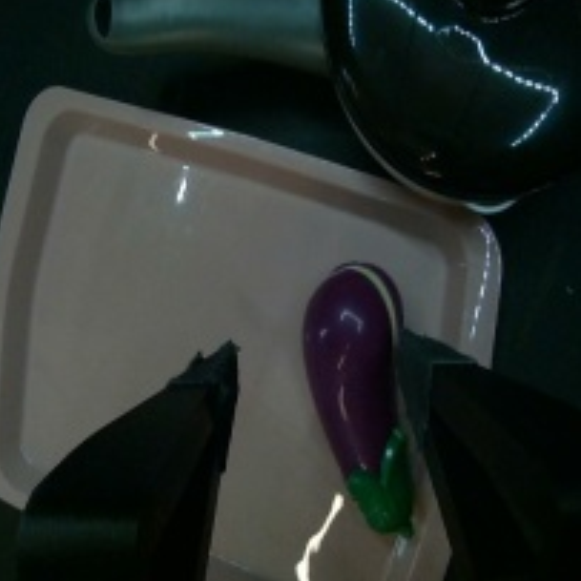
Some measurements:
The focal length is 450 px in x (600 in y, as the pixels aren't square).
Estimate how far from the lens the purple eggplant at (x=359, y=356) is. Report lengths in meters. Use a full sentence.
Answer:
The camera depth at the purple eggplant at (x=359, y=356) is 0.169 meters.
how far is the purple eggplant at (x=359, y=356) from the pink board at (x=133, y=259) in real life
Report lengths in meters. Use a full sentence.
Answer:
A string stretched from the pink board at (x=133, y=259) to the purple eggplant at (x=359, y=356) would measure 0.123 meters.
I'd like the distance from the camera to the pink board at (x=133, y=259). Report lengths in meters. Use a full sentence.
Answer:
In this image, the depth of the pink board at (x=133, y=259) is roughly 0.226 meters.
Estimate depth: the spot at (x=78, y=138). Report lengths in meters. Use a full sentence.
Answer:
In this image, the depth of the spot at (x=78, y=138) is roughly 0.232 meters.
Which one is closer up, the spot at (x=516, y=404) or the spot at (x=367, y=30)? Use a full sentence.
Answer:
Looking at the spot at (x=516, y=404) and the spot at (x=367, y=30), the camera sits closer to the spot at (x=516, y=404).
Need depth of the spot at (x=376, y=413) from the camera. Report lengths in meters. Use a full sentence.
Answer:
The estimated depth of the spot at (x=376, y=413) from the camera is 0.170 meters.
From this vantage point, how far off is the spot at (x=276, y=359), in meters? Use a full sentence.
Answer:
In this image, the depth of the spot at (x=276, y=359) is roughly 0.208 meters.
